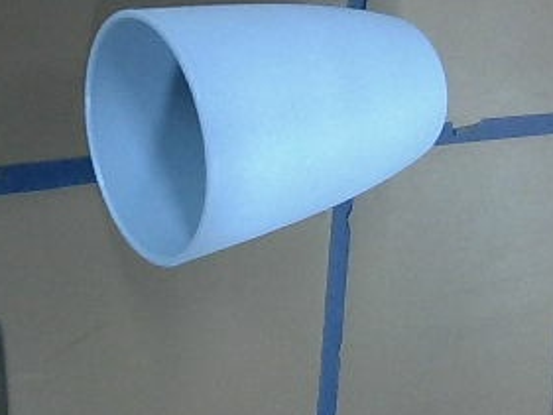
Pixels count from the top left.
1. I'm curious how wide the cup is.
0.068 metres
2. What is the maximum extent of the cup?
0.121 metres
